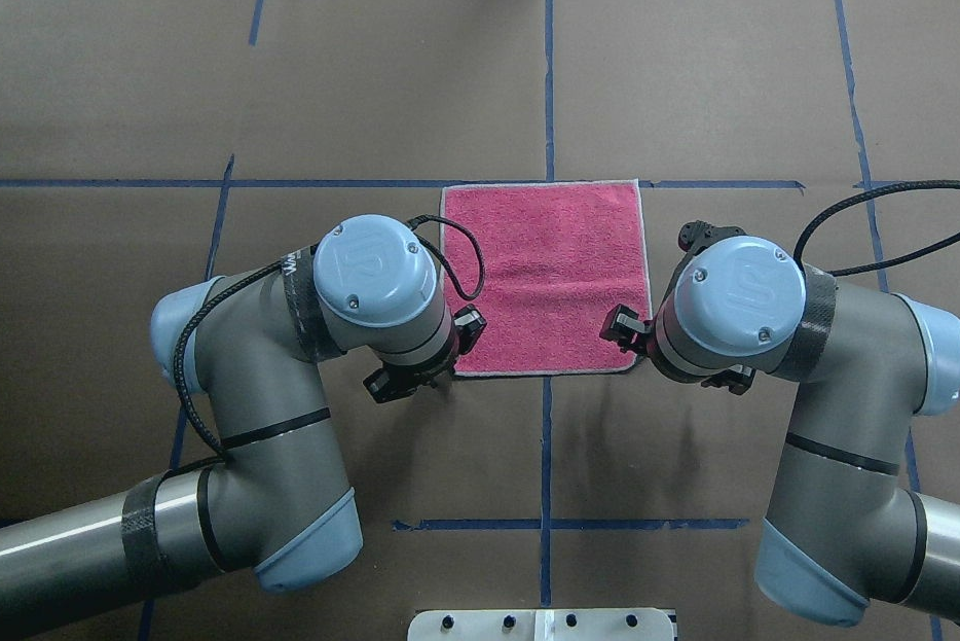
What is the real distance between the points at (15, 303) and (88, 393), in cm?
15.4
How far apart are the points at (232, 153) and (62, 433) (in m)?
0.370
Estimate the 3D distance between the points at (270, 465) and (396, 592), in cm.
31.9
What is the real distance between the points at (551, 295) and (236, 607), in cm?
45.6
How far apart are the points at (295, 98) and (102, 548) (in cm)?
62.5
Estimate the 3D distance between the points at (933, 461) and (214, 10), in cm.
106.7
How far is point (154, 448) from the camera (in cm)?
78.0
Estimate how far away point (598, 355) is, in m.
0.817
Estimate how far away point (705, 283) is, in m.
0.457
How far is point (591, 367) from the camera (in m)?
0.817
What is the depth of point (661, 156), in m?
0.910
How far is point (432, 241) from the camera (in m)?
0.869
